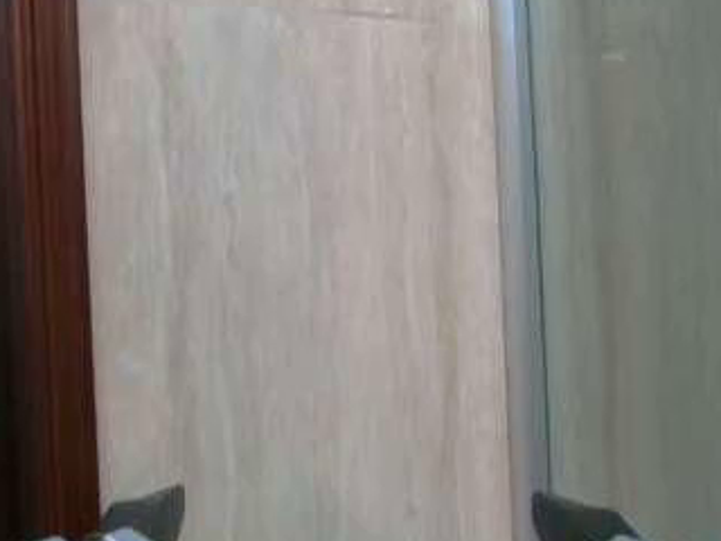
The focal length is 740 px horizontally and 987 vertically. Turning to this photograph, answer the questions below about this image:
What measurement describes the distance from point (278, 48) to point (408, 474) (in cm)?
38.4

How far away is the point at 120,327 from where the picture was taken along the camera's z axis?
2.312ft

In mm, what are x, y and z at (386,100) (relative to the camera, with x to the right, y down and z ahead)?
(27, -146, 842)

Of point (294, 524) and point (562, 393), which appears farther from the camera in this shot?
point (562, 393)

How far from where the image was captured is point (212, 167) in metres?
0.752

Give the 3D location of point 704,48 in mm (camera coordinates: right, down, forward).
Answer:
(318, -155, 699)

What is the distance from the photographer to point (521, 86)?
889 mm

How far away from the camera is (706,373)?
69.6cm

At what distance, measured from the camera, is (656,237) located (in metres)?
0.748

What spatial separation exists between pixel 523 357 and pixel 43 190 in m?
0.545

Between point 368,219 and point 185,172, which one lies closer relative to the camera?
point 185,172

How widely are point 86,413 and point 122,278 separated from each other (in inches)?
4.11

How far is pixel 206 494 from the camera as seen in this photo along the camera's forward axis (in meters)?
0.733

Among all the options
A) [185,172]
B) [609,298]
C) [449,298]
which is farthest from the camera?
[449,298]

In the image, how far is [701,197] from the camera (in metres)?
0.702

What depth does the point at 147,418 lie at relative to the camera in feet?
2.337

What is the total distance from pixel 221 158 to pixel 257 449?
9.05 inches

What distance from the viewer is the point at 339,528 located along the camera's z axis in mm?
794

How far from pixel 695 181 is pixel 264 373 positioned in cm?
44.4

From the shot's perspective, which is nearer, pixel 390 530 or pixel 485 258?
pixel 390 530

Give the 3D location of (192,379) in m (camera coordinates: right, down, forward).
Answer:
(-0.172, 0.083, 0.733)

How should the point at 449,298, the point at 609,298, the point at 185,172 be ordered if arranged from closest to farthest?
the point at 185,172, the point at 609,298, the point at 449,298

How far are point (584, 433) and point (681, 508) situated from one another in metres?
0.132
